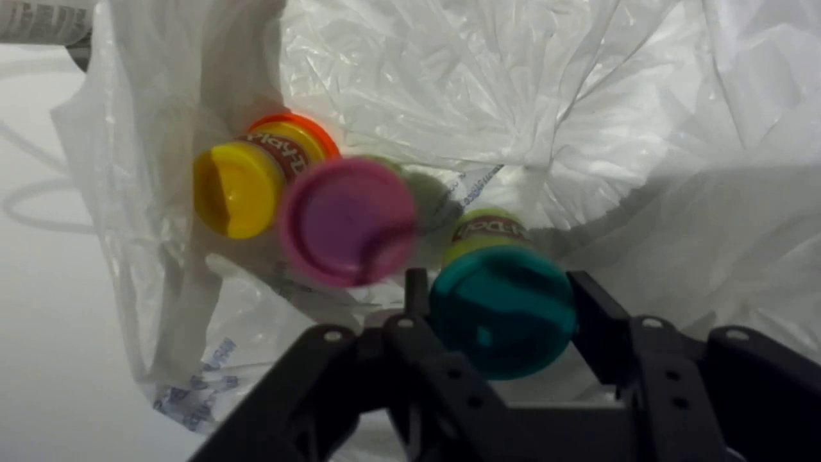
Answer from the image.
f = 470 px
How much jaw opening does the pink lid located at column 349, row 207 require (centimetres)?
around 4.8cm
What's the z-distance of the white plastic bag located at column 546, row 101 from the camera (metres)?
around 0.195m
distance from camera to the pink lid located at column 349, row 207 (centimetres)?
around 16.5cm
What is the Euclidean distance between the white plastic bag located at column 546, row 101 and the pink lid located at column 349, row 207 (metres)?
around 0.095m
